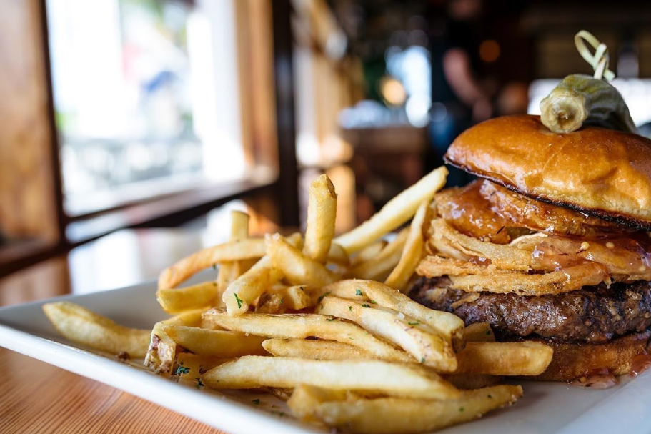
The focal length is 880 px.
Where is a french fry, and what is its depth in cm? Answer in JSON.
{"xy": [331, 375], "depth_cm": 30.6}
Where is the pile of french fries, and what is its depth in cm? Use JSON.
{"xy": [322, 325], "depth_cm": 33.3}
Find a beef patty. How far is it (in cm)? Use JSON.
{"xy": [558, 309], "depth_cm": 36.2}
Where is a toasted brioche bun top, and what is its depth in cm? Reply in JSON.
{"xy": [587, 172], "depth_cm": 35.4}
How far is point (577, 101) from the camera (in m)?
0.367
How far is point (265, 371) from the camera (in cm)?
32.0
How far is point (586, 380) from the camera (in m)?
0.356
